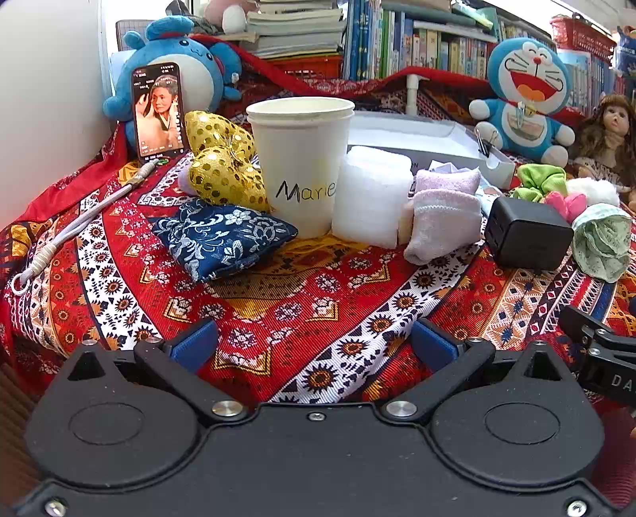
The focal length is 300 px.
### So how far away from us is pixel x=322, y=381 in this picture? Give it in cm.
Looks like 13.1 centimetres.

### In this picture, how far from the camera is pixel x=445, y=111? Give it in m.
That's 0.554 metres.

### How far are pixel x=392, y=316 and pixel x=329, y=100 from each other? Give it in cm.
16.6 centimetres

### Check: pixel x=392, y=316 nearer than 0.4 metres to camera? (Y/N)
Y.

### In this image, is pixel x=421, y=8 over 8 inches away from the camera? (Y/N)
Y.

